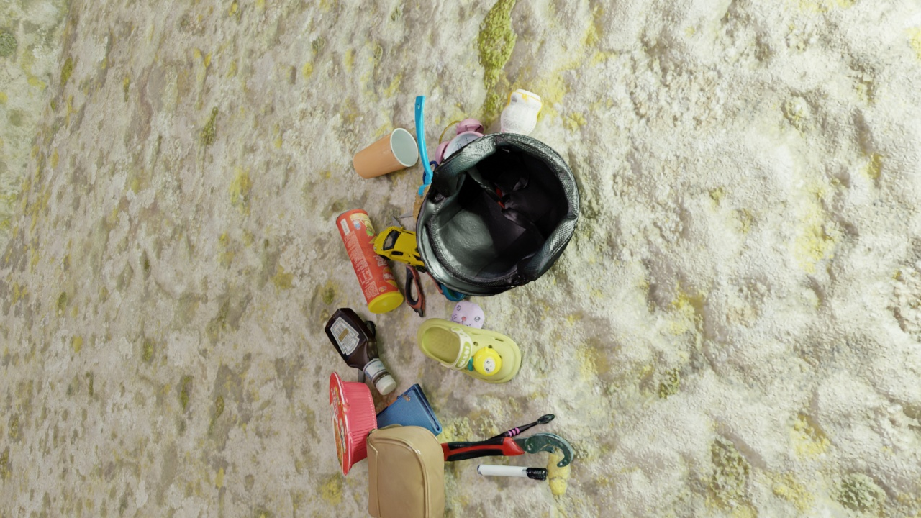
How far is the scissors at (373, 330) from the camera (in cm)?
134.4
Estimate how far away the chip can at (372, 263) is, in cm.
132.1
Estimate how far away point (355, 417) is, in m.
1.222
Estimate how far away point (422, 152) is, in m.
1.207
